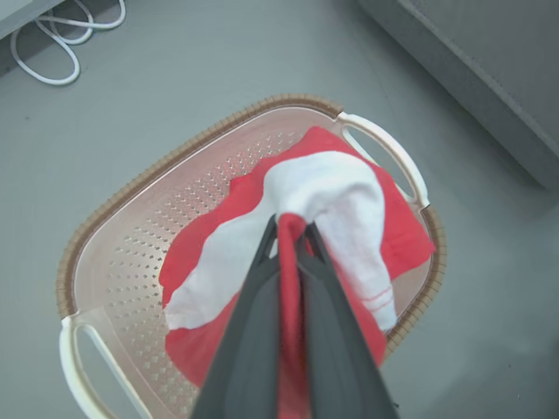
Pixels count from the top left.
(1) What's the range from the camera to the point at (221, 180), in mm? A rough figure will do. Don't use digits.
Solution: Three hundred fifteen millimetres
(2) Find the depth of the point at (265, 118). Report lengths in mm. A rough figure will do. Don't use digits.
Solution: Two hundred seventy-five millimetres
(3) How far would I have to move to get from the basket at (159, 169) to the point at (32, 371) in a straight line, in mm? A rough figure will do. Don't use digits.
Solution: Three hundred twenty-eight millimetres
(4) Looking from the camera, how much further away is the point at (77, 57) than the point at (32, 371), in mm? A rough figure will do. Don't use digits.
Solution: Ninety-one millimetres
